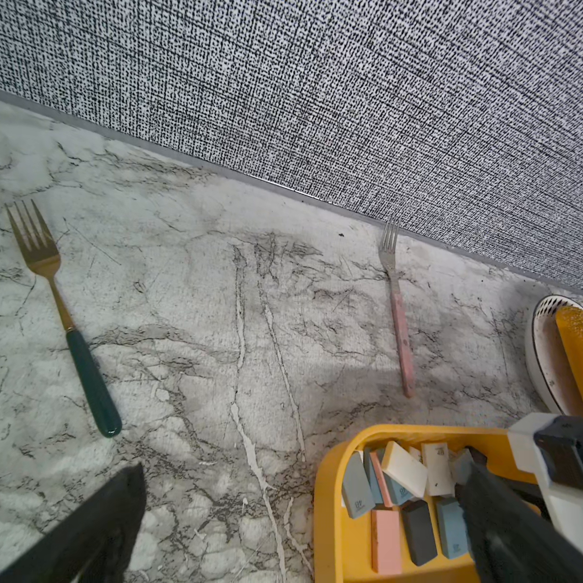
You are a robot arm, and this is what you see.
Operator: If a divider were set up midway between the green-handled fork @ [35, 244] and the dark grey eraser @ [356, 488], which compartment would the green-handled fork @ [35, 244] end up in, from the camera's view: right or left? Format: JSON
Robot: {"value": "left"}
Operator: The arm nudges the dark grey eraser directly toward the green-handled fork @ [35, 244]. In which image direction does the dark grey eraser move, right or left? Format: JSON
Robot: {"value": "left"}
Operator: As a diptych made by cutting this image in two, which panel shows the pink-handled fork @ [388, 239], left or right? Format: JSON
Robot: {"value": "right"}
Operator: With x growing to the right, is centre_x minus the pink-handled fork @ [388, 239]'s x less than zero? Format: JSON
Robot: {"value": "yes"}
